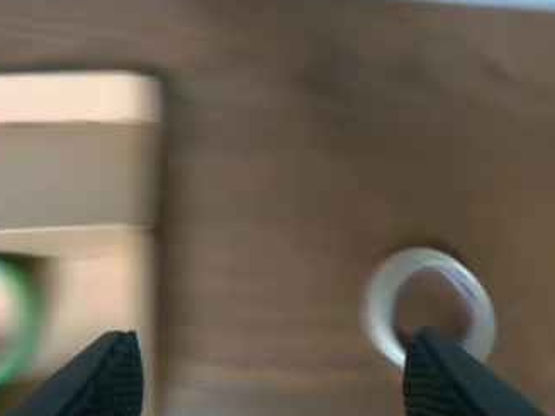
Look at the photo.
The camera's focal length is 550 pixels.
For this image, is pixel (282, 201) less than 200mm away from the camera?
no

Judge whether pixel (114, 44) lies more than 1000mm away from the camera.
no

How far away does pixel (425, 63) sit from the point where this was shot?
501mm

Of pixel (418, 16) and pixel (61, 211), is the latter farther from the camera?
no

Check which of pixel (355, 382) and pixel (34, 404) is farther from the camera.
pixel (355, 382)

